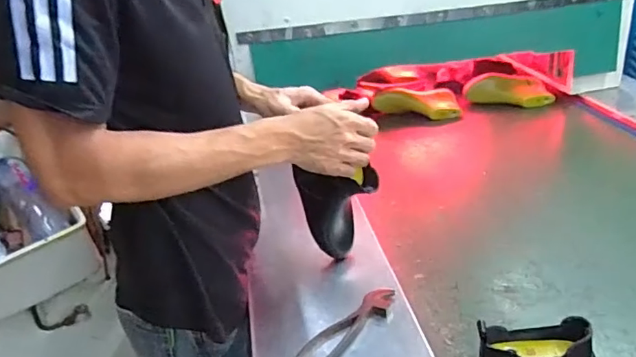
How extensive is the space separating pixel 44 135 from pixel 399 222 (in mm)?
634

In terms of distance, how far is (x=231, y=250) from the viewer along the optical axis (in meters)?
0.73

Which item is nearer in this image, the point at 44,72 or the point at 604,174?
the point at 44,72

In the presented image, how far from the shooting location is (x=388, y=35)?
53.18 inches

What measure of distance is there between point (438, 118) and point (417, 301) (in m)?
0.79

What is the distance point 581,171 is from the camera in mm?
1279

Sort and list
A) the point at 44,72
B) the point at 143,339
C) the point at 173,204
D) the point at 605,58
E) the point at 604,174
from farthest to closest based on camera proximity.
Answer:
the point at 605,58, the point at 604,174, the point at 143,339, the point at 173,204, the point at 44,72

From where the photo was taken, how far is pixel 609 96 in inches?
54.81

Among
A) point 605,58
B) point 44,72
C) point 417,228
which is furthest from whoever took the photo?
point 605,58

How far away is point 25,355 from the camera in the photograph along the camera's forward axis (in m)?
1.10

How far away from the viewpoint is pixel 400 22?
134.2cm

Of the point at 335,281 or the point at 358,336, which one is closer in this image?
the point at 358,336

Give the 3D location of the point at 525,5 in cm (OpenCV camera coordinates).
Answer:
(54.8, -45.6, 131.1)

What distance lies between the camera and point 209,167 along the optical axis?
1.930ft

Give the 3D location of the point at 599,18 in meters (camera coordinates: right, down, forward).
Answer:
(0.755, -0.429, 1.310)

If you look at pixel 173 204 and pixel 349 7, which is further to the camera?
pixel 349 7

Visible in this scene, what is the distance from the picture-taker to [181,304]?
2.377 ft

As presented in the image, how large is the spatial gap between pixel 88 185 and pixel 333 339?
36.2 centimetres

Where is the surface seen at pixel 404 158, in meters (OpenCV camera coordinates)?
(0.215, -0.050, 1.239)

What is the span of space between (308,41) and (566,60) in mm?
753

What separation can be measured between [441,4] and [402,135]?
1.174ft

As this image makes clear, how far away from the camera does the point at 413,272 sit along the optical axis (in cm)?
84.1

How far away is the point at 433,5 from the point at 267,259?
847 mm
